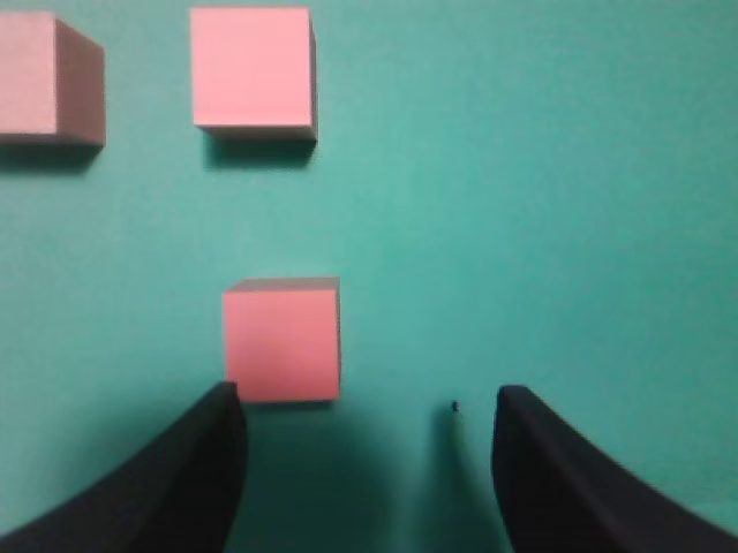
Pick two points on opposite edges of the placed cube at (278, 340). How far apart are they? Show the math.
Actual size ≈ 3.0 cm
Edge pixels: (224, 341), (339, 339)
Apparent size = sqrt((339 - 224)^2 + (341 - 339)^2) = 115 px
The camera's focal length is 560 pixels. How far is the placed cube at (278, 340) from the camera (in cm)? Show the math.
Depth = focal length * actual size / apparent size = 560 * 3.0 / 115 = 14.6 cm
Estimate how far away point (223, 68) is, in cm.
14.4
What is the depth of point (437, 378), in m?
0.185
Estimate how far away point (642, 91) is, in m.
0.181
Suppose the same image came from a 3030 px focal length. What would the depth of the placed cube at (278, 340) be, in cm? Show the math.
Depth = focal length * actual size / apparent size = 3030 * 3.0 / 115 = 79.0 cm
